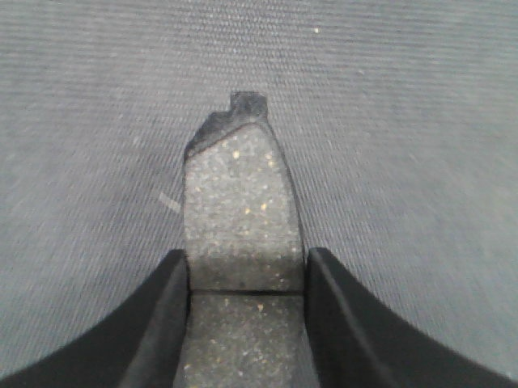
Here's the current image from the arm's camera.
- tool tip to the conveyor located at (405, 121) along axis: 0.06 meters
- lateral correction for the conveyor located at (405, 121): right
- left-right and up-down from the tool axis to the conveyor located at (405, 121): right by 0.06 meters, up by 0.03 meters
